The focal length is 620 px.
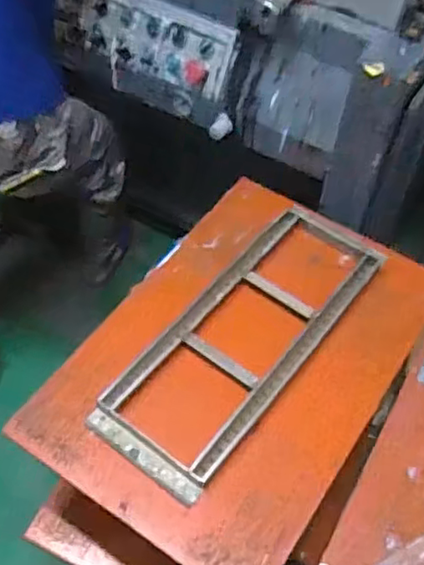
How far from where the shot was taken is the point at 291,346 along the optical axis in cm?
96.4

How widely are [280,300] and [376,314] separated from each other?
15.9 centimetres

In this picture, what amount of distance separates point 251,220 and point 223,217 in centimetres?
5.2

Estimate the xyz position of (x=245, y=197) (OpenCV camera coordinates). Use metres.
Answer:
(0.065, -0.164, 1.217)

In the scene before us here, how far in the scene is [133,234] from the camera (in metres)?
1.909

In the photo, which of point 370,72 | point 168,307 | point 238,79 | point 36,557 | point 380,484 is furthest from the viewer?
point 36,557

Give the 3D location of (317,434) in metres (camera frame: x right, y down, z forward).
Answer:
(0.154, 0.221, 0.895)

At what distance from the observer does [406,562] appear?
78.8 cm

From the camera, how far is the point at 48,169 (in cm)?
111.0

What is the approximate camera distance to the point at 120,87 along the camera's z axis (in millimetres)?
1267

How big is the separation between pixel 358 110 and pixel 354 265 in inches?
10.18

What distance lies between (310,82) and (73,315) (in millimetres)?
953

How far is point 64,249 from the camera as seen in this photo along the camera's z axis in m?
1.699

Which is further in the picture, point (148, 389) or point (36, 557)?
point (36, 557)

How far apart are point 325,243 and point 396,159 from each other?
0.216 metres

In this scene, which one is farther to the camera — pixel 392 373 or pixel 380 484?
pixel 392 373

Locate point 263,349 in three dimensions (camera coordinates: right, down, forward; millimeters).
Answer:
(80, 105, 966)

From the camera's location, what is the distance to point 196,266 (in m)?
1.107

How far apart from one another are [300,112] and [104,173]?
0.556 metres

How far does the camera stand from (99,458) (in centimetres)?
86.4

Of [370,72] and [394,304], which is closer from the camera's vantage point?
[370,72]

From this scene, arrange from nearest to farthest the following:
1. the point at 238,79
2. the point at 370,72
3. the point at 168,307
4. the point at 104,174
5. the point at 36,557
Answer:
the point at 370,72
the point at 168,307
the point at 238,79
the point at 36,557
the point at 104,174

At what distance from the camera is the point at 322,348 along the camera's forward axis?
970mm
